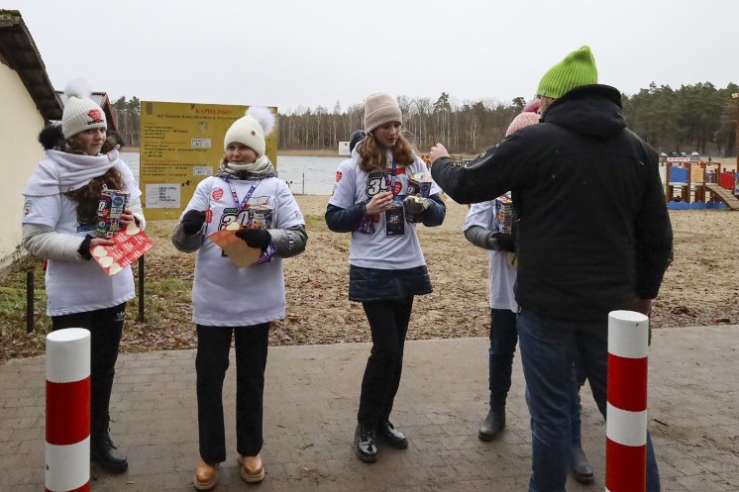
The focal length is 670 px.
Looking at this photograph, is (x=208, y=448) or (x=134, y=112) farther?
(x=134, y=112)

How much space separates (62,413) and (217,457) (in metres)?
1.78

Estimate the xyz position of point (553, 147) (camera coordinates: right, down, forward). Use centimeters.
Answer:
(76, -41, 279)

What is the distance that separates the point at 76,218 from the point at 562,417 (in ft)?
8.62

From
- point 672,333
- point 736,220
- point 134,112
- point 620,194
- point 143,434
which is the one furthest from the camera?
point 134,112

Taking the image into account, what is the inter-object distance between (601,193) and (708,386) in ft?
11.1

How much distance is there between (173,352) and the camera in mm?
5885

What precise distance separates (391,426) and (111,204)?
2151 millimetres

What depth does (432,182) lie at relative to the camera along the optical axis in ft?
13.3

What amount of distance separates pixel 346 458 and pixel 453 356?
2.34 meters

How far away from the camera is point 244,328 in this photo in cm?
358

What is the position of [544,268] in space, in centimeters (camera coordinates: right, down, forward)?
(75, 10, 289)

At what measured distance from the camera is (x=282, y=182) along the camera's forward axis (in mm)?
3688

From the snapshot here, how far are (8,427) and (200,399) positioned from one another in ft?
5.18

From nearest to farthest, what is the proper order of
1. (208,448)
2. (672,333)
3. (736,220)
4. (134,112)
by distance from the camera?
(208,448), (672,333), (736,220), (134,112)

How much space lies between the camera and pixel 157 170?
9.92m

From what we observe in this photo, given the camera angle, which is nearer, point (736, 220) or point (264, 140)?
point (264, 140)

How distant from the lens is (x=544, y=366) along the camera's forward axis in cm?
295

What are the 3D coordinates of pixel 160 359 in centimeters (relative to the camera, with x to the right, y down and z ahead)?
(-179, 98, 569)

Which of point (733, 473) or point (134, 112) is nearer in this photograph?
point (733, 473)

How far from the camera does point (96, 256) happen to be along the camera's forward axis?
331 cm

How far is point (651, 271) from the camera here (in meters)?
2.98

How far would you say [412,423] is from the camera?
4516mm
